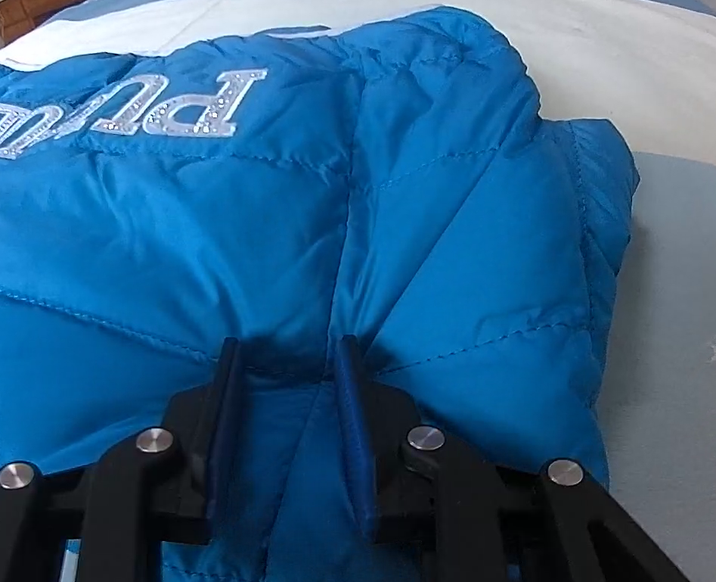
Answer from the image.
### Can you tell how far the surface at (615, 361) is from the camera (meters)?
0.138

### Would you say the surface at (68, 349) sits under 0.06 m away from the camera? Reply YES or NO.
NO.

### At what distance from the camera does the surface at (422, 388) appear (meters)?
0.105

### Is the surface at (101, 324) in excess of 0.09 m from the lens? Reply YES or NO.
YES.

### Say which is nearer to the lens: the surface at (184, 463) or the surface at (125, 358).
surface at (184, 463)

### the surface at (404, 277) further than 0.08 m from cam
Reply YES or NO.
YES.

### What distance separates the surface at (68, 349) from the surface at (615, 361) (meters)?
0.166

